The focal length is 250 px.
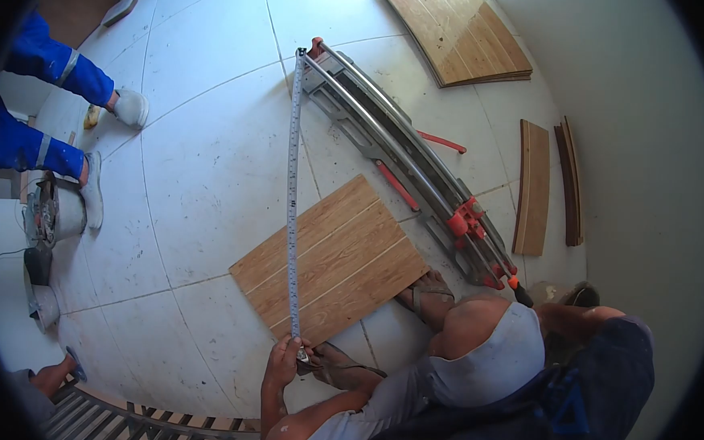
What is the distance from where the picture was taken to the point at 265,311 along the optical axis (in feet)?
1.829

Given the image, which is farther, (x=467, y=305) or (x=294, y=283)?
(x=294, y=283)

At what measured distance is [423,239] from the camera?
0.590 meters

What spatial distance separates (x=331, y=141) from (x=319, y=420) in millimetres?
561

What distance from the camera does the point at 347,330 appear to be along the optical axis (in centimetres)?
59.4

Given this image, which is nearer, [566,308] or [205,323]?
[566,308]

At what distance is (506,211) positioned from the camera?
0.601 metres

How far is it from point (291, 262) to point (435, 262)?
0.357m

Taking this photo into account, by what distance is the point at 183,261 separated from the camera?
0.569 meters

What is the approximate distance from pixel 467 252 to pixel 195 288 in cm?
73.4

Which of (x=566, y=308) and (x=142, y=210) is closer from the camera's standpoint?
(x=566, y=308)

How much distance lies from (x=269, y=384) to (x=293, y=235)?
0.314 metres

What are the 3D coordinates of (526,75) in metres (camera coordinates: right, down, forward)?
(0.607, -0.497, 0.589)

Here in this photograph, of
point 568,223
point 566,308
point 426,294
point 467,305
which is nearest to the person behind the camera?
point 467,305

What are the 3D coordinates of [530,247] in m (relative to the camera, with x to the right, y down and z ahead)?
(0.531, 0.086, 0.597)

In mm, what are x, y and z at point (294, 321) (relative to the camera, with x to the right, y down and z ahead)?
(-120, 216, 482)

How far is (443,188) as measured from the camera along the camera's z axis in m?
0.566

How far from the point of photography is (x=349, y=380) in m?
0.521

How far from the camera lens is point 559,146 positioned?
0.603m

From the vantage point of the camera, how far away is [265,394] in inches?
15.24

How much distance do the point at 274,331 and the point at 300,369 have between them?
13.7 centimetres

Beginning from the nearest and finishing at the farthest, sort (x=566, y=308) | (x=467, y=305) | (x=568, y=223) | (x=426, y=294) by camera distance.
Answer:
(x=467, y=305) → (x=566, y=308) → (x=426, y=294) → (x=568, y=223)

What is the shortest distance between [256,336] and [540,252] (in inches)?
34.36
